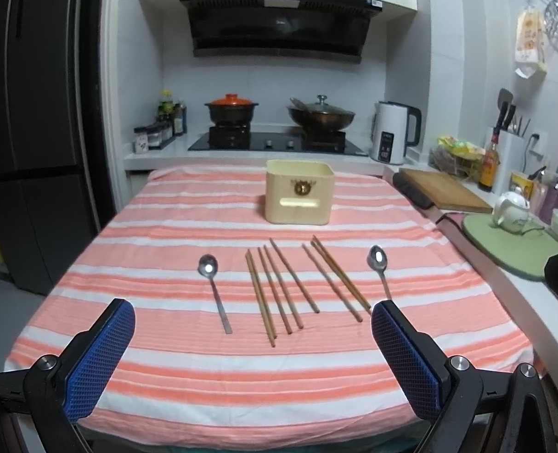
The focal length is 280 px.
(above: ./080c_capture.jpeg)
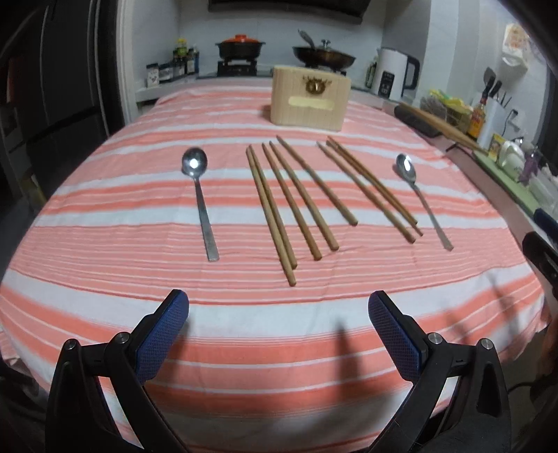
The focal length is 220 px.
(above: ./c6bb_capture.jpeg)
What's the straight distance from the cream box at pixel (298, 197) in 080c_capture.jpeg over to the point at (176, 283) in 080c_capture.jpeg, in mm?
338
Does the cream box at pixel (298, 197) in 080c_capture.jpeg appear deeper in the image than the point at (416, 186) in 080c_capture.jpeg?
No
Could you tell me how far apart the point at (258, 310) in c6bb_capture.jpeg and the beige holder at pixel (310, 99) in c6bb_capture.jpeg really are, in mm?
400
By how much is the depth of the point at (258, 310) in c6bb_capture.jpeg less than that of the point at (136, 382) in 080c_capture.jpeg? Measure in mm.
138
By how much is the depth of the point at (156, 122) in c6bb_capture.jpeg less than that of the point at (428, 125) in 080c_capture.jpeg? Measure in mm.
642
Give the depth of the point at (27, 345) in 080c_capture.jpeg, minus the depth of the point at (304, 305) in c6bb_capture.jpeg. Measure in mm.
126
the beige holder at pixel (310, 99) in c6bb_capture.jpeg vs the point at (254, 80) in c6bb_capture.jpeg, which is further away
point at (254, 80) in c6bb_capture.jpeg
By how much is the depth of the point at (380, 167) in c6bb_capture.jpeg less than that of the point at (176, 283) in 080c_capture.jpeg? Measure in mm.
147
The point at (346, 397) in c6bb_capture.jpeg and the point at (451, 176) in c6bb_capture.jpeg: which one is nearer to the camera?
point at (346, 397) in c6bb_capture.jpeg
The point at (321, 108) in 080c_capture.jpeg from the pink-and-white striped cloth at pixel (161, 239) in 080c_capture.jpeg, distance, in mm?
903
